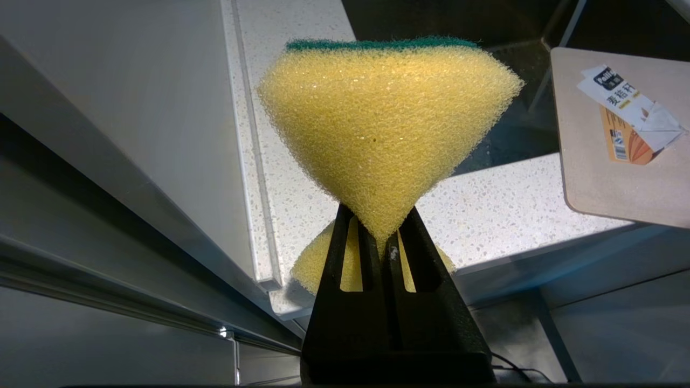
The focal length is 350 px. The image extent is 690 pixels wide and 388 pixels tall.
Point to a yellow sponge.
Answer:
[386, 124]

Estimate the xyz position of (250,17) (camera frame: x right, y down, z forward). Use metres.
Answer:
(-0.131, -0.251, 0.483)

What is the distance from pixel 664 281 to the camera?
0.66 m

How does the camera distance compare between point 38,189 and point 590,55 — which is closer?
point 38,189

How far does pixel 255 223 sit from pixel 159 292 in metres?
0.12

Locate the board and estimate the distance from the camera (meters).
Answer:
(620,178), 0.377 meters

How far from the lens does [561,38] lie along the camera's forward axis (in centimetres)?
74.4

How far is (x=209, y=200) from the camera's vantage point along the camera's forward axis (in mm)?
208

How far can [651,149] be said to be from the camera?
39.4 cm

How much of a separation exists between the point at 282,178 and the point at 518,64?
64.2 centimetres

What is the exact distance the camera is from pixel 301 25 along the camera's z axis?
18.88 inches

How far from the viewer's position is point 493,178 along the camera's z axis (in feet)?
1.24

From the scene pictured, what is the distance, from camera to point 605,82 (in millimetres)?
439

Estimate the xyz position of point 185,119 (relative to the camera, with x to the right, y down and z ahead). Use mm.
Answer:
(-88, -44, 191)

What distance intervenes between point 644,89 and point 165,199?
0.55m

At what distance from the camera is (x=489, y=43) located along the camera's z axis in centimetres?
75.9

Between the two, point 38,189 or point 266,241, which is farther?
point 266,241

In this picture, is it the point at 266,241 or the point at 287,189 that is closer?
the point at 266,241

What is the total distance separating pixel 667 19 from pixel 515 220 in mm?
485
